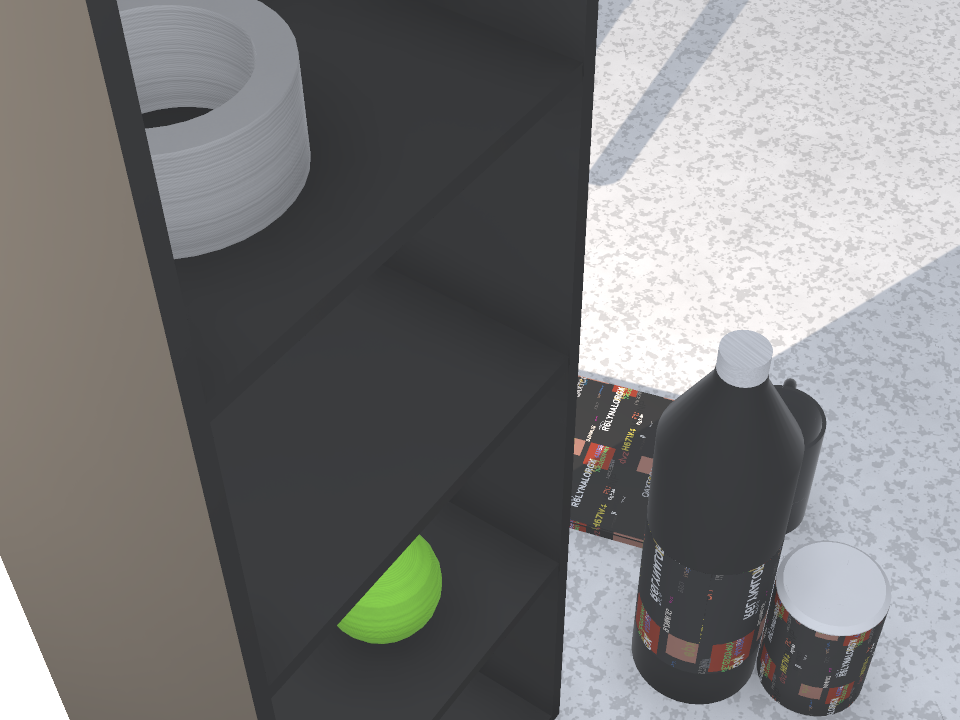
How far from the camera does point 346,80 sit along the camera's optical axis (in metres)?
0.609

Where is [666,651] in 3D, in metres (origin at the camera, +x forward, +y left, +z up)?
(0.989, -0.125, -0.195)

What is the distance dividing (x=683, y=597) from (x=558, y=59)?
433 millimetres

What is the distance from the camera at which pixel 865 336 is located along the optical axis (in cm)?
126.2

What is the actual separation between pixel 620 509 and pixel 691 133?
481 millimetres

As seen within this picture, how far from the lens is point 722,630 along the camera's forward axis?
3.132ft

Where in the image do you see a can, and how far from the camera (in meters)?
(822,627), 0.937 meters

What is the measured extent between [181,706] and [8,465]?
0.143 m

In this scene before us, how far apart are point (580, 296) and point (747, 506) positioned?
8.21 inches

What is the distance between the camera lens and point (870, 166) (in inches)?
55.78

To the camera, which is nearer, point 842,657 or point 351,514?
point 351,514

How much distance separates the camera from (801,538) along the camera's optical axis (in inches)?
44.00

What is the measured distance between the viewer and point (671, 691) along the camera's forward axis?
1.019 m

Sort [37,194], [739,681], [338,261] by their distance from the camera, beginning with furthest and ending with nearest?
[739,681]
[338,261]
[37,194]

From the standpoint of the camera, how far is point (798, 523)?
112.3 centimetres

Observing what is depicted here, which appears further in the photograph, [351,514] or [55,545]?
[351,514]

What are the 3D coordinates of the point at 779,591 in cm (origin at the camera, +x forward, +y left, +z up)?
(95.8, -19.4, -15.0)

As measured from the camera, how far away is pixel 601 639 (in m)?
1.059
